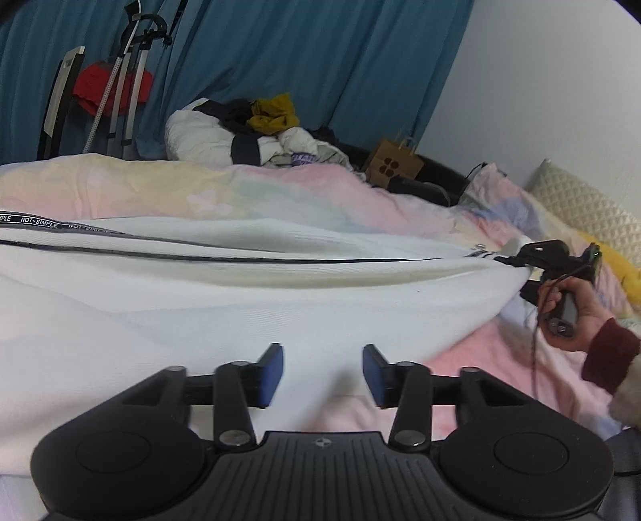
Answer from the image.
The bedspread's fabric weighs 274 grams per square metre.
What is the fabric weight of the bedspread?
The bedspread's fabric weighs 274 grams per square metre.
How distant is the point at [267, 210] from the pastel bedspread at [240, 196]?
5.7 centimetres
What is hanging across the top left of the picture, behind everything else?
A curtain
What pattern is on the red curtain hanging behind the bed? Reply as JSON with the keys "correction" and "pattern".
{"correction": "The curtain behind the bed is blue, not red", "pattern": "plain"}
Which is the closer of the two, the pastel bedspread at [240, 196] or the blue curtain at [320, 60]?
the pastel bedspread
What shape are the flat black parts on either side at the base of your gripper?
Rounded, like discs
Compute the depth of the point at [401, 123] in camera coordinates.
186.6 centimetres
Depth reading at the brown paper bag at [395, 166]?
172.0 centimetres
